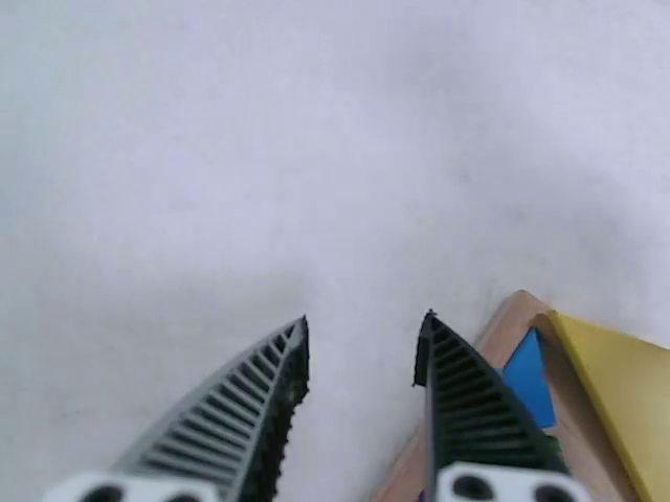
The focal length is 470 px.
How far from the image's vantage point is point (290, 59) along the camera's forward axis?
176mm

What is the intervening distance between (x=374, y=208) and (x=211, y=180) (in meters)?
0.058

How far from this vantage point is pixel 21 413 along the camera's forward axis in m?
0.148

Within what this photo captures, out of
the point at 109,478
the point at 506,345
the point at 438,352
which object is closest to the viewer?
the point at 109,478

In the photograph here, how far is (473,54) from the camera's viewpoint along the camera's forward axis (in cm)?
18.2

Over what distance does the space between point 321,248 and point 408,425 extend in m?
0.065

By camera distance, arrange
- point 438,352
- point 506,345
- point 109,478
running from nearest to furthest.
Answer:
point 109,478, point 438,352, point 506,345

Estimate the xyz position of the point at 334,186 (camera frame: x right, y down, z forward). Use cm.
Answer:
(0.4, -2.1, 16.8)

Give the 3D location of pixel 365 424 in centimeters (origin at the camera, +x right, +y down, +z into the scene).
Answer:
(1.4, 5.8, 15.5)

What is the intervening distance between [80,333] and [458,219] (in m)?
0.132

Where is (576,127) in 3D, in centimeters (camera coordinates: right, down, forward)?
(9.4, -4.4, 17.9)

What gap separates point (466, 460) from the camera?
0.087 m

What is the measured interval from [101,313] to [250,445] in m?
0.091

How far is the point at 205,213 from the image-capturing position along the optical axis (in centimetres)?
16.3

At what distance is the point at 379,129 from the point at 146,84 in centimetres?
8.5

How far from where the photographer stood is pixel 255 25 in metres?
0.178

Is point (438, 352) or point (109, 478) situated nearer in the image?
point (109, 478)

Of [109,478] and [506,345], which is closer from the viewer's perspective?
[109,478]

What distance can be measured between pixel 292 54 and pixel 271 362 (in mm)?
117

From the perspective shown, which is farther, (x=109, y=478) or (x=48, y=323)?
(x=48, y=323)

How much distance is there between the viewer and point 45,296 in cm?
15.5

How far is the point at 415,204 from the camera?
16.9 cm

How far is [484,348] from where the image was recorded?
159mm
